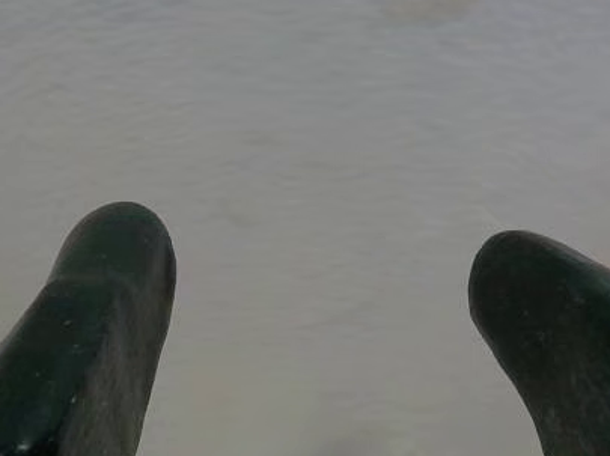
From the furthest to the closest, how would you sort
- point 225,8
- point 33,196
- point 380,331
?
1. point 380,331
2. point 33,196
3. point 225,8

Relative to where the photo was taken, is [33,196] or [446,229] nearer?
[33,196]

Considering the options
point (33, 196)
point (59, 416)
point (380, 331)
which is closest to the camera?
point (59, 416)

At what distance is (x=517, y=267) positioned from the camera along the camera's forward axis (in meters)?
0.093

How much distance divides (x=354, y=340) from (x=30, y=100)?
181mm

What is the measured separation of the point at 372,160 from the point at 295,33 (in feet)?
0.195

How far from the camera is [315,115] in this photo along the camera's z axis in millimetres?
220

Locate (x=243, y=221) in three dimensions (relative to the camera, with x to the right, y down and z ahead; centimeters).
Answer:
(-2.5, -0.2, 24.5)

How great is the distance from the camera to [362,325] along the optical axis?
0.963 ft

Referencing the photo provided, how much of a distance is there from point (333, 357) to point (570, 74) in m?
0.168

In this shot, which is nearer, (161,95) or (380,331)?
(161,95)

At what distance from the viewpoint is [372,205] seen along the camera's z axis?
0.249 m

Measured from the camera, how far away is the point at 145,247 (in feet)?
0.289

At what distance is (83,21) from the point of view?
18.7 centimetres

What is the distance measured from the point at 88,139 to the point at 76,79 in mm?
23

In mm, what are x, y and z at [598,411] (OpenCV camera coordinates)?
(34, 21, 71)

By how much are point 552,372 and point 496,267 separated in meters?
0.022

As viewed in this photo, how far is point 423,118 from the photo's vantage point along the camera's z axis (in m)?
0.227

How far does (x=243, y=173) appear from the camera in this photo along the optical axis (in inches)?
9.07

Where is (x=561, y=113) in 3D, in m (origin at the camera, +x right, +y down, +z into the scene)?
(0.098, -0.044, 0.234)

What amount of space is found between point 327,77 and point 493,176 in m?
0.084

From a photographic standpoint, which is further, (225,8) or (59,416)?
(225,8)

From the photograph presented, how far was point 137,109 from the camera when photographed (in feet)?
0.682
